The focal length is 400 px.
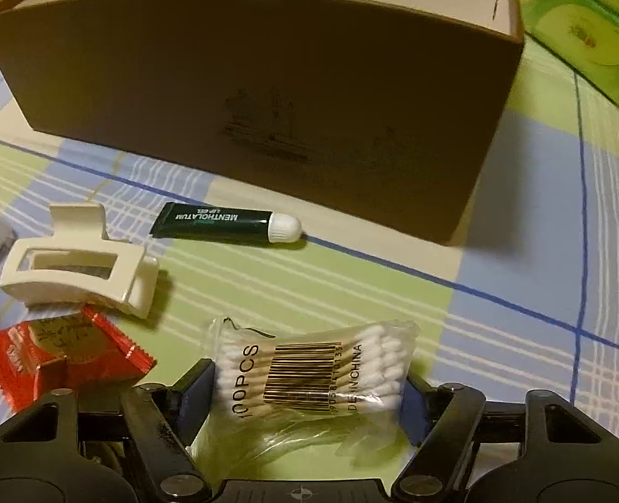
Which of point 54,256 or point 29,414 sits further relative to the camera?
point 54,256

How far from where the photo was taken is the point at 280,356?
12.4 centimetres

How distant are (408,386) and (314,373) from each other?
28 mm

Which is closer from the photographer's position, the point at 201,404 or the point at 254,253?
the point at 201,404

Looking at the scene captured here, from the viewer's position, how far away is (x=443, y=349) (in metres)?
0.172

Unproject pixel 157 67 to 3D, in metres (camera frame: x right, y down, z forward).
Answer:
(-0.073, -0.090, 0.175)

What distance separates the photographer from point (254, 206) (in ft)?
0.720

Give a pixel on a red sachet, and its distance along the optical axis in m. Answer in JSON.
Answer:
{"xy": [57, 357], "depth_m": 0.133}

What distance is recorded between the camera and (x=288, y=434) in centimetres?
13.4

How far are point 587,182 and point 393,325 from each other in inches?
8.20

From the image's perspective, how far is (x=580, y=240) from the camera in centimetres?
20.4

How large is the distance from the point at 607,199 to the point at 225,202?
249 mm

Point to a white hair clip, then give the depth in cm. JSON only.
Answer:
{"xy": [79, 270], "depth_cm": 17.7}

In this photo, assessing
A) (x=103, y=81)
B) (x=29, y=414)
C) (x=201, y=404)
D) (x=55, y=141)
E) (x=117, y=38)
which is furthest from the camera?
(x=55, y=141)

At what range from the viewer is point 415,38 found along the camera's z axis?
4.75 inches

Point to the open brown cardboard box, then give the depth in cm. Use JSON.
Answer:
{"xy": [248, 84], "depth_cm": 16.6}

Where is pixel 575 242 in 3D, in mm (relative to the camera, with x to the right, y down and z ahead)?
(155, -7, 203)

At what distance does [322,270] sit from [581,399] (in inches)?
5.66

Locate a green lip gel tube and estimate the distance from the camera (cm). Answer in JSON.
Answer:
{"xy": [220, 223], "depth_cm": 20.2}

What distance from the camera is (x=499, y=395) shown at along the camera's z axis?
0.158 metres

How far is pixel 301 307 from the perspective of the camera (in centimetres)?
18.5
